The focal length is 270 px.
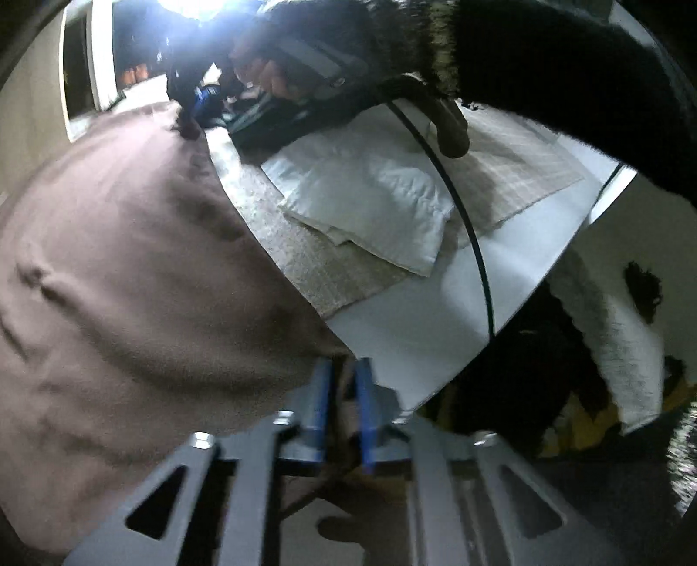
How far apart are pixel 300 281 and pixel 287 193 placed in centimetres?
8.2

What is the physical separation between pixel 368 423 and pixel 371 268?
0.397 ft

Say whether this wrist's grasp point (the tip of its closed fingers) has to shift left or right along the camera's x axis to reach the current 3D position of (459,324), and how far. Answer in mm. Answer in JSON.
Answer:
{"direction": "right", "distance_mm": 77}

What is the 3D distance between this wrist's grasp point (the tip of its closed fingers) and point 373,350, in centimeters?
3.4

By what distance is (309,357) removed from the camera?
0.148 metres

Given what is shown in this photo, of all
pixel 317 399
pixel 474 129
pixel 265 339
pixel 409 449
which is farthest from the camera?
pixel 474 129

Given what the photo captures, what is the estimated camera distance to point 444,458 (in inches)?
2.43

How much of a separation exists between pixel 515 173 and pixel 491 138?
0.388ft

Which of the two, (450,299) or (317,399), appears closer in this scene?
(317,399)

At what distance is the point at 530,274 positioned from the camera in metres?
0.188

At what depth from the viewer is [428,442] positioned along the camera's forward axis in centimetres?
6.8

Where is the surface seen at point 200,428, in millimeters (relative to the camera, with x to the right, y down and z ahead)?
(-78, 72, 114)

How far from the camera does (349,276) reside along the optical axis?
17.9 cm

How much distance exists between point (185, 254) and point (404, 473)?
179mm

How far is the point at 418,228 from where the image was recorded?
194 mm

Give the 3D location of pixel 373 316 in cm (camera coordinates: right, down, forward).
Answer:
(1.7, 1.5, 17.0)

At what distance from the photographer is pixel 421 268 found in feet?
0.603

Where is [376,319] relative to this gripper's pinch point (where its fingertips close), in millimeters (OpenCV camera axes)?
(19, -18, 39)

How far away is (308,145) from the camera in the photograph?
0.212 metres

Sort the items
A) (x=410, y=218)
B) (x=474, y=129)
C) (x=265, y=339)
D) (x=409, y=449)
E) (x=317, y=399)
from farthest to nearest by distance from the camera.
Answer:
1. (x=474, y=129)
2. (x=410, y=218)
3. (x=265, y=339)
4. (x=317, y=399)
5. (x=409, y=449)

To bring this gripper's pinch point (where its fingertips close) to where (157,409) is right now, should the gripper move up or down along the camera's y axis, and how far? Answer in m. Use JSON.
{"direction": "down", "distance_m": 0.029}

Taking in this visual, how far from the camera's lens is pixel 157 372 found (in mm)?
118

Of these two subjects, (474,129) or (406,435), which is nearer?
(406,435)

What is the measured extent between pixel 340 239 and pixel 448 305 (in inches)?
3.54

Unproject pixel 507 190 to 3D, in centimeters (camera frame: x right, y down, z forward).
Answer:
(18.8, -12.1, 25.7)

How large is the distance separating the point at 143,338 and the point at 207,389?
5.0 cm
